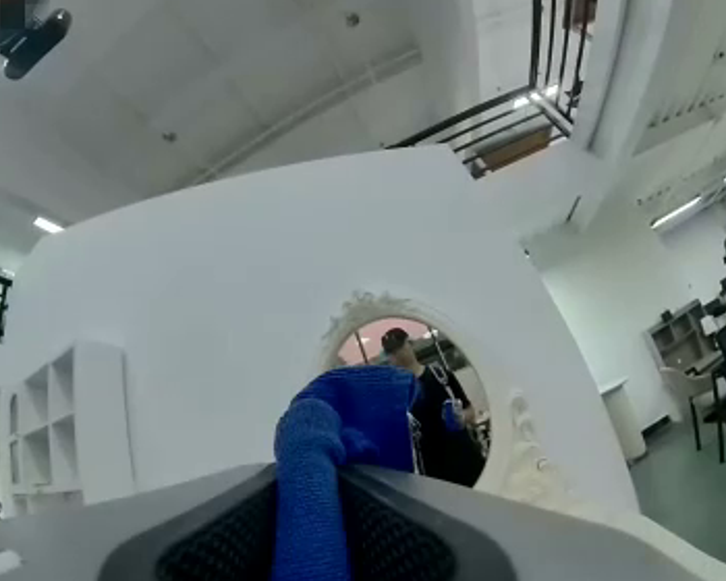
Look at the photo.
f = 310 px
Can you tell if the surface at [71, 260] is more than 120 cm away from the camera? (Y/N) Y.
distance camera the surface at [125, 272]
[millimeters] It's about 1431 mm away.
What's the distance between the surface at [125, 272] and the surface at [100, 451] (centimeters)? I get 96.4 cm.
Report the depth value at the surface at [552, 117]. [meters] It's roughly 2.814 m from the lens.
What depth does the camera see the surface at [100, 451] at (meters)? 0.907 m.
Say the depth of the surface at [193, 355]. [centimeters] Somewhere near 109.7 cm.
